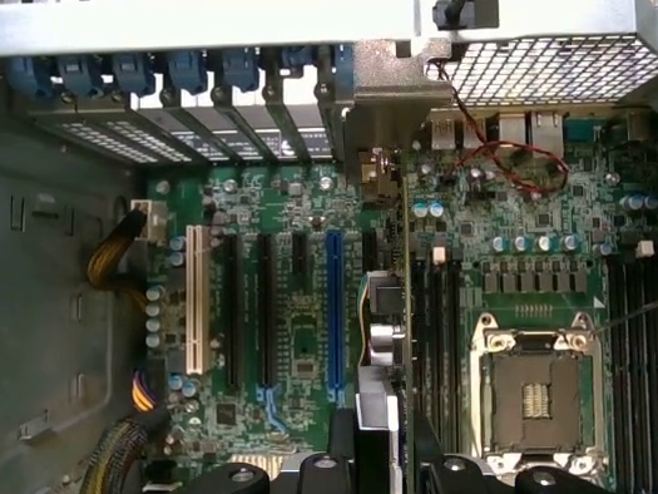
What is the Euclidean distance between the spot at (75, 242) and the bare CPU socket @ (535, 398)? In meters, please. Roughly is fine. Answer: 0.26 meters
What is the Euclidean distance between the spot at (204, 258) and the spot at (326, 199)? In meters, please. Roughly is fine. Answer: 0.08 meters
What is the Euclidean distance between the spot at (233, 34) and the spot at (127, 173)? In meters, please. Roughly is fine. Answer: 0.17 meters
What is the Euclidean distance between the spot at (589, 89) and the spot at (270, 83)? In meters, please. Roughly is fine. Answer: 0.16 meters
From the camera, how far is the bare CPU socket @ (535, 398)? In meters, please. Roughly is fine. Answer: 0.28 meters
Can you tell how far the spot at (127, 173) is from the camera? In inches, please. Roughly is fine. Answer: 12 inches
